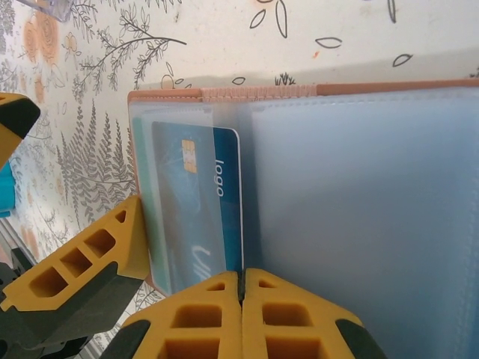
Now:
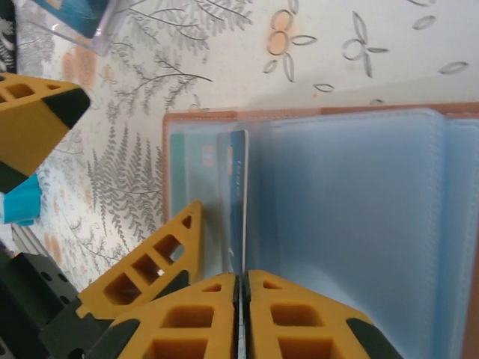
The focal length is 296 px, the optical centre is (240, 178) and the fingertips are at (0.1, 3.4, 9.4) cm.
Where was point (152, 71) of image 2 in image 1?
[118, 36]
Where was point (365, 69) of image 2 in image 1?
[388, 10]
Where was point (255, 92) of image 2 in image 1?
[239, 54]
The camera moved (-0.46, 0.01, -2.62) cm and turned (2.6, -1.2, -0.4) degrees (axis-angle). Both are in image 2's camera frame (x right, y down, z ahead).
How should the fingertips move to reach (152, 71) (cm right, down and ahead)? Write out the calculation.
Same point in image 1: (118, 36)
Lens distortion: small
Corrected for the turn = (118, 36) rotated by (-2.6, 1.2, 0.4) degrees = (128, 52)
Disparity in x = 128 - 152 = -24 px
Pixels from centre = 128 - 240 = -112 px
Depth = (focal length * move right - pixels from centre * move ahead) / disparity = (296 * (-0.46) - (-112) * (-2.62)) / (-24) = (-136.16 - 293.44) / (-24) = -429.6 / (-24) = 17.9 cm
Right of the camera ≈ -5.4 cm
Down from the camera ≈ -6.6 cm
Offset = (right, down, depth) - fingertips = (-5.4, -6.6, 17.9) - (0.1, 3.4, 9.4) = (-5.5, -10.0, 8.5) cm
Would closing now pinch that exact spot? no
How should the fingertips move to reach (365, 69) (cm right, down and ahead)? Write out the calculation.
Same point in image 1: (388, 10)
Lens distortion: small
Corrected for the turn = (388, 10) rotated by (-2.6, 1.2, 0.4) degrees = (393, 27)
Disparity in y = 27 - 69 = -42 px
Pixels from centre = 27 - 178 = -151 px
Depth = (focal length * move down - pixels from centre * move ahead) / disparity = (296 * 0.01 - (-151) * (-2.62)) / (-42) = (2.96 - 395.62) / (-42) = -392.66 / (-42) = 9.3 cm
Right of the camera = (x - centre x) * depth / focal length = (365 - 240) * 9.3 / 296 = 3.9 cm
Down from the camera = (y - centre y) * depth / focal length = (69 - 178) * 9.3 / 296 = -3.4 cm
Offset = (right, down, depth) - fingertips = (3.9, -3.4, 9.3) - (0.1, 3.4, 9.4) = (3.8, -6.8, -0.1) cm
Would closing now pinch that exact spot? no
